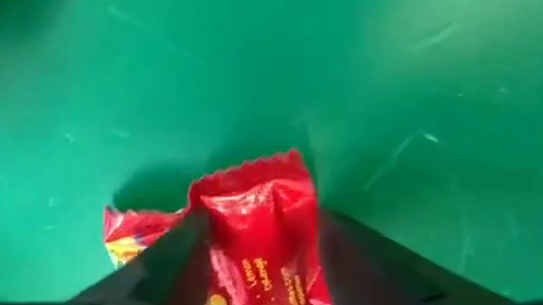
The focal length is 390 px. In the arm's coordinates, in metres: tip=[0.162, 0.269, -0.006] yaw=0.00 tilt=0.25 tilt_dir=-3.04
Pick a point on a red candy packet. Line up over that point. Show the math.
Red candy packet: pixel (250, 240)
Going straight down, the gripper lands at: (270, 226)
Error right in the picture ≈ -0.002 m
Error up in the picture ≈ 0.004 m
Picture right, in the arm's axes = (cos(yaw), sin(yaw)) = (cos(0.00), sin(0.00)) = (1.000, 0.000)
Picture up, in the arm's axes = (-sin(yaw), cos(yaw)) = (0.000, 1.000)
Move = error right * picture right + error up * picture up = -0.002 * (1.000, 0.000) + 0.004 * (0.000, 1.000) = (-0.002, 0.004) m
Goal = tip + move = (0.162, 0.269) + (-0.002, 0.004) = (0.160, 0.273) m
Length of the move = sqrt((-0.002)^2 + 0.004^2) = 0.004 m
Lined up before moving (within 0.02 m)? 0.004 < 0.02, so yes
